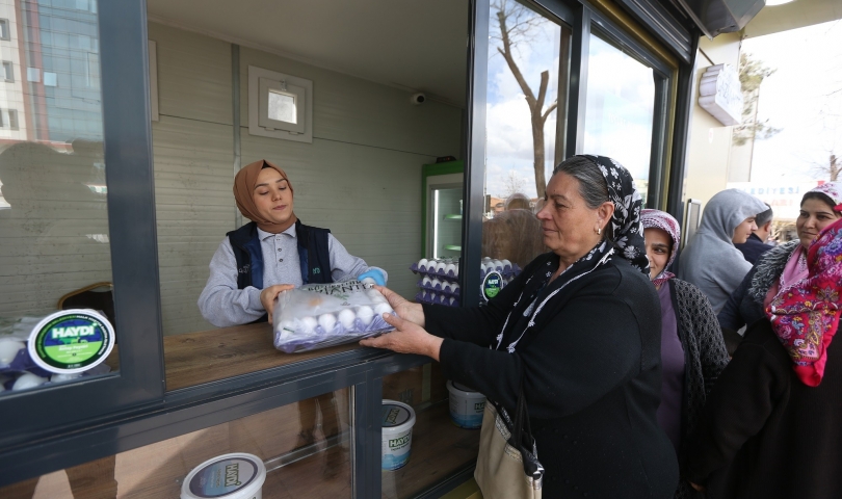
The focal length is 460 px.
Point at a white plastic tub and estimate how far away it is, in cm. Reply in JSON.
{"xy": [396, 434], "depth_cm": 140.3}
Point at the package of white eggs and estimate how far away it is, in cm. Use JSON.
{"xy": [327, 315], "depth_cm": 111.6}
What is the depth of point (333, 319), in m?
1.121
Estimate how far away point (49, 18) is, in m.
0.828
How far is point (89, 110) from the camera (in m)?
0.854
